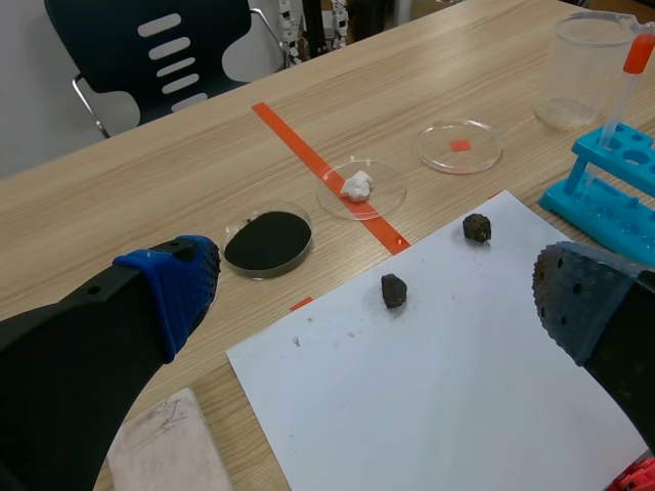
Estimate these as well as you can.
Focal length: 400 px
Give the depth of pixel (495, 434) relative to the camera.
approx. 10.2 in
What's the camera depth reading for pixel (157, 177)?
approx. 18.4 in
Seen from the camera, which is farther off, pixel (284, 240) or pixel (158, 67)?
pixel (158, 67)
